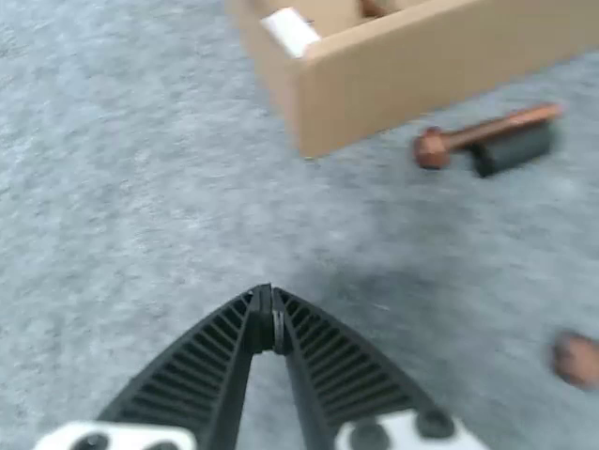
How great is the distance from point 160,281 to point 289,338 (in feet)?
0.336

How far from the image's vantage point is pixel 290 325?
109mm

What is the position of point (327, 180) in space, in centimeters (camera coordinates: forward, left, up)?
(20.4, -1.3, 2.1)

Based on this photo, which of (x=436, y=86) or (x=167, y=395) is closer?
(x=167, y=395)

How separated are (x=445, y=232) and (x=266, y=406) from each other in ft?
0.352

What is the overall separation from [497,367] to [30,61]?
0.286 meters

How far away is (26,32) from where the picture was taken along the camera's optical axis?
0.826ft

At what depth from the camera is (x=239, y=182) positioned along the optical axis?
206mm

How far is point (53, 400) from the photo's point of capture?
17.3cm

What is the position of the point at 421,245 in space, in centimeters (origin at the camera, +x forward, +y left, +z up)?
(19.0, -5.5, -0.9)

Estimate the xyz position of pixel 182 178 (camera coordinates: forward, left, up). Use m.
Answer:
(0.208, 0.057, 0.023)

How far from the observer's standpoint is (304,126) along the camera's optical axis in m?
0.185

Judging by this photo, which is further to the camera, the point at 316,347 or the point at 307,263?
the point at 307,263

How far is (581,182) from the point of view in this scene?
0.652ft

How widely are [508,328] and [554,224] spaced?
2.12 inches

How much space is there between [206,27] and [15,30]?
0.383 ft

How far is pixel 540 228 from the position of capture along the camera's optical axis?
19.1 centimetres

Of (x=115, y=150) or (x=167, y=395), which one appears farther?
(x=115, y=150)

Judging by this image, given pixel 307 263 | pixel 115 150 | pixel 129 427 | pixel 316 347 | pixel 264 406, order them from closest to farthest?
1. pixel 129 427
2. pixel 316 347
3. pixel 264 406
4. pixel 307 263
5. pixel 115 150

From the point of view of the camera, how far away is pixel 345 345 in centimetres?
10.2

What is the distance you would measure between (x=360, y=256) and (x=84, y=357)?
12.5 cm

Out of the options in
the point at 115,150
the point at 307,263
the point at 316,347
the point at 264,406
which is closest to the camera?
the point at 316,347

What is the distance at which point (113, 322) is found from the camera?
0.184m
